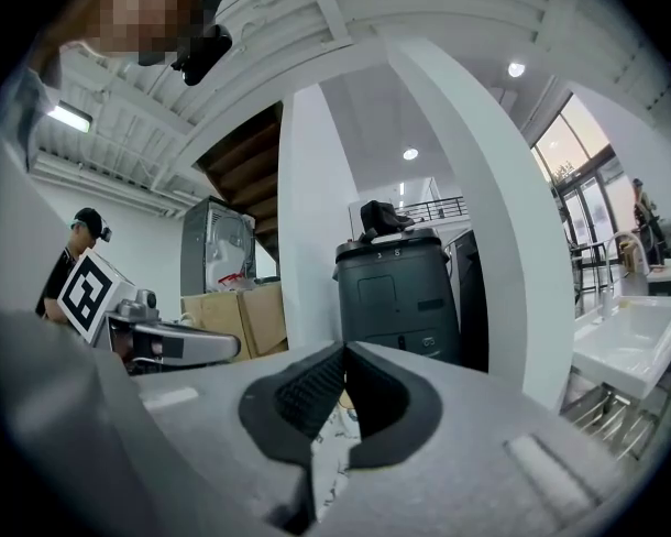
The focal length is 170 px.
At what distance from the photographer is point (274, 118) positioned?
47.96 inches

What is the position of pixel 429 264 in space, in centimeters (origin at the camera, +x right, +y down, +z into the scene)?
(40.9, -1.3, 66.3)

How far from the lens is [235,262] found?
1.377 meters

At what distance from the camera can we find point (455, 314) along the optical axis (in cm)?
64.0

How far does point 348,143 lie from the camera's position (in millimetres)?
4606

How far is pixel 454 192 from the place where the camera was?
5.188 metres

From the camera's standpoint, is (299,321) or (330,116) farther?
(330,116)

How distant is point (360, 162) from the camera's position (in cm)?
533.6

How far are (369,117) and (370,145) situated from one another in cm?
108.2

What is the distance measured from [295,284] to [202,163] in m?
2.091

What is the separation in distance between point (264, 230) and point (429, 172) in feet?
21.737

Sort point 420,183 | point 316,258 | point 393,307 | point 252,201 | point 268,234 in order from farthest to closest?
1. point 420,183
2. point 268,234
3. point 252,201
4. point 316,258
5. point 393,307

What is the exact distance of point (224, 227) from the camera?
131.5 centimetres

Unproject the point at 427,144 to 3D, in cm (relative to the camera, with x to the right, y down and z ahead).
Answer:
(318.4, -429.9, 443.7)

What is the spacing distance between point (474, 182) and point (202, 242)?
5.579 ft

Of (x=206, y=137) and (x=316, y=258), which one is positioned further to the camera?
(x=206, y=137)

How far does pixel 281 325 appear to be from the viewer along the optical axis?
0.742m

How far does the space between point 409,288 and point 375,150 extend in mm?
6058

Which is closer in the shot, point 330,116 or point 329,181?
point 329,181

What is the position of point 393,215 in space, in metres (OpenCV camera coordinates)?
(0.312, -0.288, 0.841)

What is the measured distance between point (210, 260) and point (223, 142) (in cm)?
142.0

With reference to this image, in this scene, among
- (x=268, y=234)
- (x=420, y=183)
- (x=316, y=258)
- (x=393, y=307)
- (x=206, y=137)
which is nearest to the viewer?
(x=393, y=307)

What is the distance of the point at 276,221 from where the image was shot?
2285 millimetres
